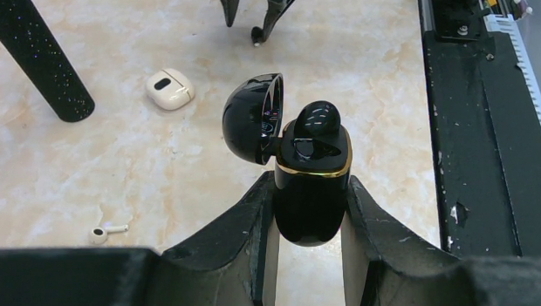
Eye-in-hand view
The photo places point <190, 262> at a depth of 6.9 centimetres.
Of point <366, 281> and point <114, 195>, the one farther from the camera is point <114, 195>.
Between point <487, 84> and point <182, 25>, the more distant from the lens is point <182, 25>.
